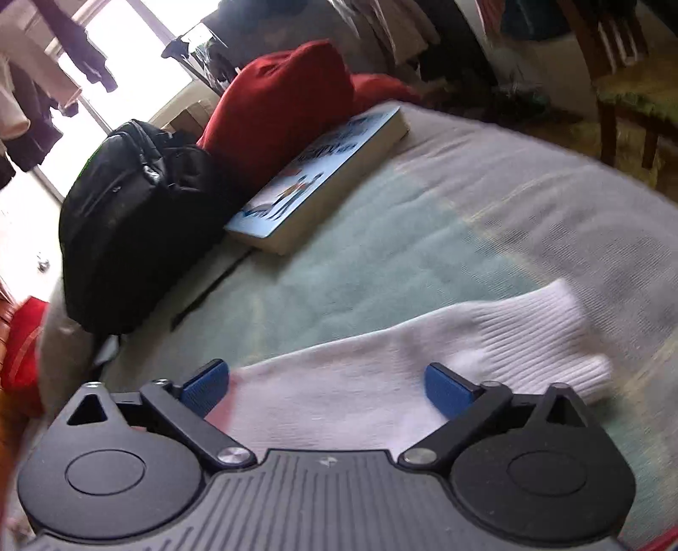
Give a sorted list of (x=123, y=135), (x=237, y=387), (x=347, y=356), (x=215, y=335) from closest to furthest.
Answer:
(x=347, y=356) → (x=237, y=387) → (x=215, y=335) → (x=123, y=135)

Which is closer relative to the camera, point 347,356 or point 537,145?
point 347,356

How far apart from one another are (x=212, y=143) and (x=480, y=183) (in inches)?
19.71

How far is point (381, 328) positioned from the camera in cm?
18.5

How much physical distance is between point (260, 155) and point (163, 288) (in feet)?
0.958

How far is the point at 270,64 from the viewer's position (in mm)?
526

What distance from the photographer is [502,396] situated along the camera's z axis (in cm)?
7.7

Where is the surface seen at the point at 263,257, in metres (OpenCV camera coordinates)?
(-0.073, -0.038, 0.354)

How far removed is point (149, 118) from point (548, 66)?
248.7 cm

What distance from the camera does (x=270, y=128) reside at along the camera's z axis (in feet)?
1.698

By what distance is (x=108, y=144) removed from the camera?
45.7 cm

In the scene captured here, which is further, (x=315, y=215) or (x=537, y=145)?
(x=315, y=215)

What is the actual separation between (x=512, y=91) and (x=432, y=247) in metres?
1.575

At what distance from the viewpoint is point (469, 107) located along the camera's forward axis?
4.421ft

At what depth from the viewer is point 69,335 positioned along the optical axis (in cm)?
52.0

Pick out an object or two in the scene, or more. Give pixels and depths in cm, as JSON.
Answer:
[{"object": "white sleeve", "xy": [487, 352], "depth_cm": 13.4}]

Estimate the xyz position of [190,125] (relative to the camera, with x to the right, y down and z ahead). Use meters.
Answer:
(-0.742, -0.887, 1.412)

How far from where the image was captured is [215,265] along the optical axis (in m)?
0.427
